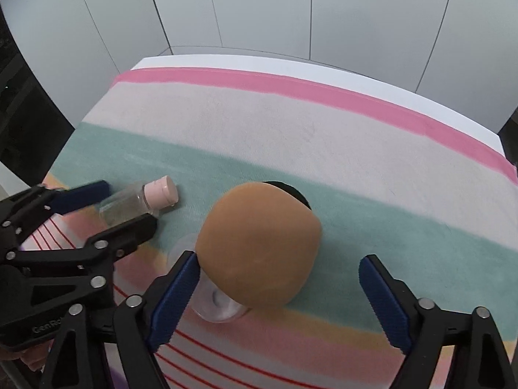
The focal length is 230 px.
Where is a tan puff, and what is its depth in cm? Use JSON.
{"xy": [258, 243], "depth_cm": 10.0}
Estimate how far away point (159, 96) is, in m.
0.210
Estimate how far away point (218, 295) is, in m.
0.115
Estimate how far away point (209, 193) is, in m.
0.152
